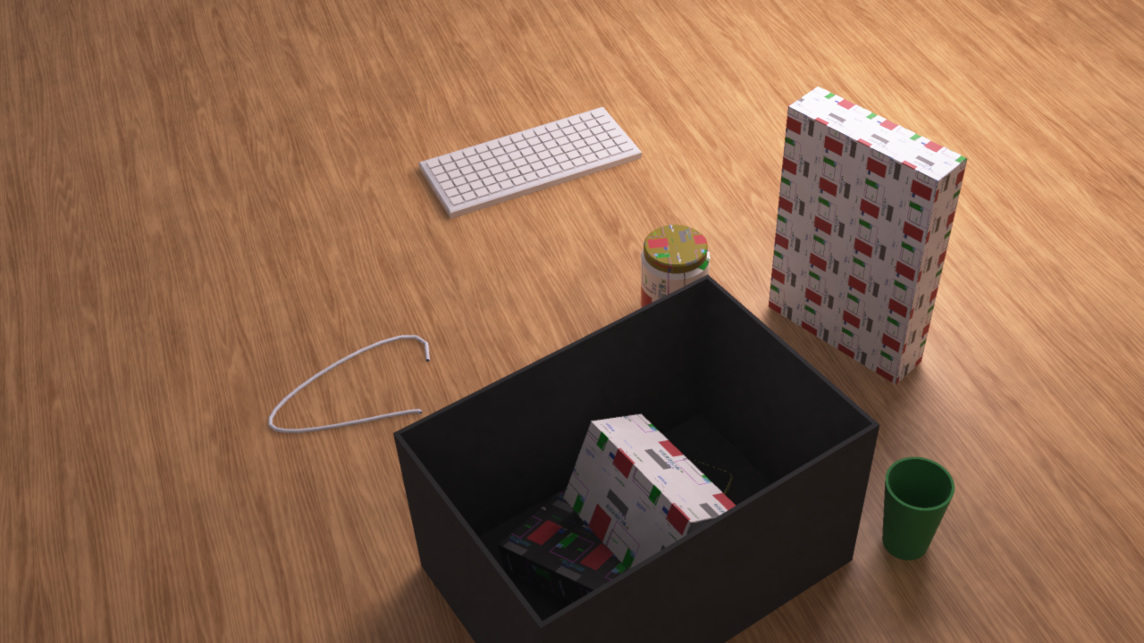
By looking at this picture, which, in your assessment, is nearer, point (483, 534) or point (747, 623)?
point (747, 623)

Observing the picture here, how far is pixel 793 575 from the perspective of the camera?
4.171ft

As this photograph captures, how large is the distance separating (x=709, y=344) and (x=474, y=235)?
47.2 cm

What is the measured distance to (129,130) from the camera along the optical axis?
6.397 feet

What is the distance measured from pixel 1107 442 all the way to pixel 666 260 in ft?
1.80

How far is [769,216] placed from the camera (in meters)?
1.75

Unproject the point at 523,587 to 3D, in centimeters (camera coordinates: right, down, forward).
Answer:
(-5.1, 28.0, 132.4)

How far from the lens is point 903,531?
1.29 metres

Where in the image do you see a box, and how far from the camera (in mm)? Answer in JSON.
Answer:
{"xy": [862, 230], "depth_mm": 1415}

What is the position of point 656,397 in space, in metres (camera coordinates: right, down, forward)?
(0.095, 0.086, 1.414)

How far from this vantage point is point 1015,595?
1298 mm

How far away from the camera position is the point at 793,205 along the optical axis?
1479 millimetres

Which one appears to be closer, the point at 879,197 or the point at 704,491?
the point at 704,491

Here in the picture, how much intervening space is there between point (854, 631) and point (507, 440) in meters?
0.40

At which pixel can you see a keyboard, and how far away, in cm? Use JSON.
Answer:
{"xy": [527, 162], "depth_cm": 183.1}

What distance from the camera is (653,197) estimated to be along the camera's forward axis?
5.851 feet

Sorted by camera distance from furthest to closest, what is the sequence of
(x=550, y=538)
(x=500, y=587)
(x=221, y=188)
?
(x=221, y=188), (x=550, y=538), (x=500, y=587)

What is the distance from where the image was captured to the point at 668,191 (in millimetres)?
1792

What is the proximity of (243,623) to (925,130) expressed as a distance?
1.20 metres
